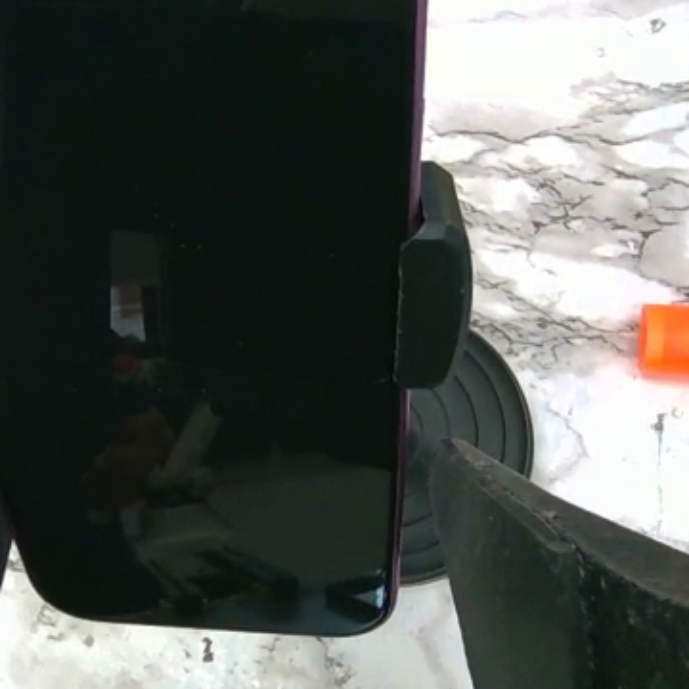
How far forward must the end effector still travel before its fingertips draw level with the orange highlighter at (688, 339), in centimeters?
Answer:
Close to 10 centimeters.
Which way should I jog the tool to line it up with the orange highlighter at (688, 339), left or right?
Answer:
Right, as far as I can tell.
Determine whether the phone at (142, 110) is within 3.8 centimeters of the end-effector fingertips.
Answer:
no
